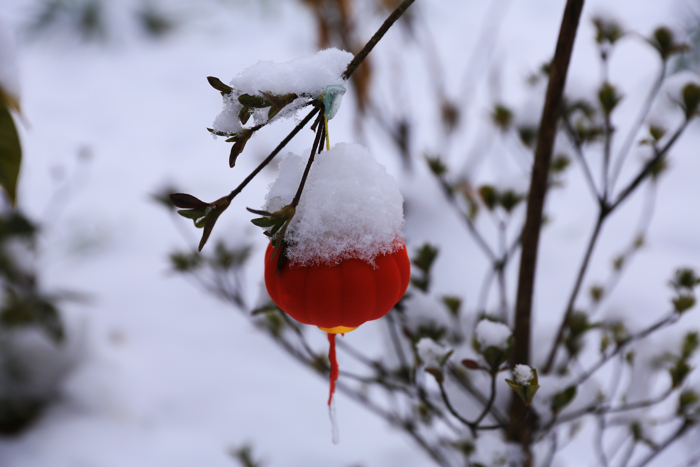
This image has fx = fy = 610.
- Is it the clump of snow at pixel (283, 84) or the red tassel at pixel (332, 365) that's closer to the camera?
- I'd say the clump of snow.
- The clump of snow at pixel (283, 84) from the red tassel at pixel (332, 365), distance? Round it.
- Estimated: 10 cm.
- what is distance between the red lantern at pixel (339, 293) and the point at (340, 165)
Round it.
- Around 4 cm, point to point.
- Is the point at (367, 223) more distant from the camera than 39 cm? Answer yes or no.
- no
